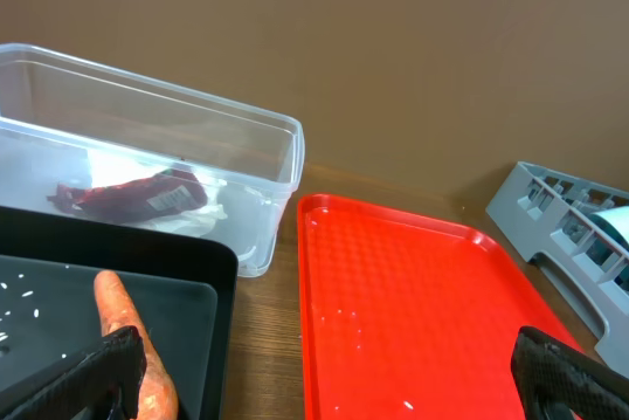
> In this wrist-cam shot, is the black tray at (x=175, y=269) on the left or the right side of the fingers?
Left.
> In this wrist-cam shot, is the red wrapper at (x=168, y=193) on the left or the right side of the fingers?
Left.
> In this wrist-cam shot, is the carrot at (x=118, y=315) on the left or the right side of the fingers?
Left.
> would 7 cm of forward travel leave the gripper short of the carrot at (x=118, y=315)
Yes.
